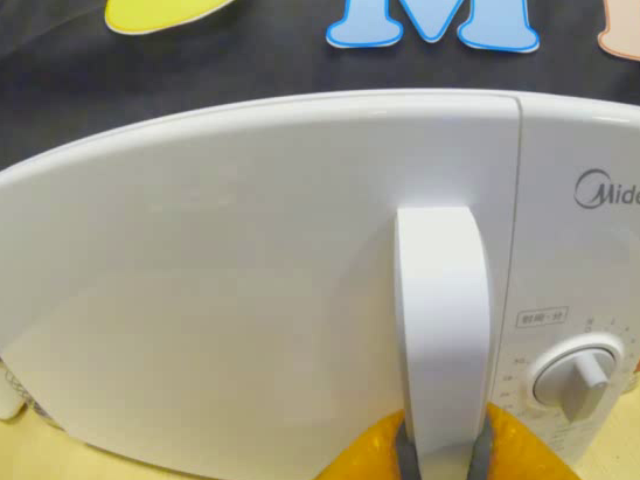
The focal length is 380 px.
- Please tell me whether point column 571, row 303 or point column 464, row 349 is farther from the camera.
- That would be point column 571, row 303.
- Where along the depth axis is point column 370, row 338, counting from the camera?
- Approximately 0.125 meters.
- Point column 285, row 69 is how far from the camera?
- 0.552 meters or so.
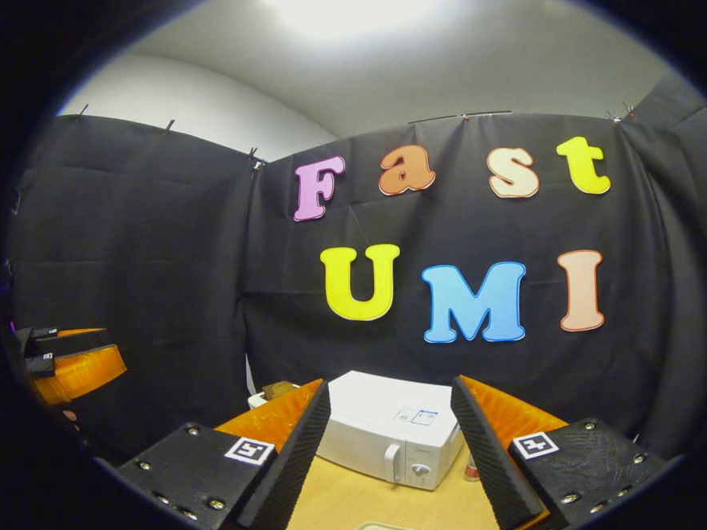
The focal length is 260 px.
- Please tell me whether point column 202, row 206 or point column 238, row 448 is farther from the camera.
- That would be point column 202, row 206.
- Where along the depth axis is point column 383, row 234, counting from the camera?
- Approximately 0.927 meters.
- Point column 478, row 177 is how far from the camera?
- 0.779 meters or so.
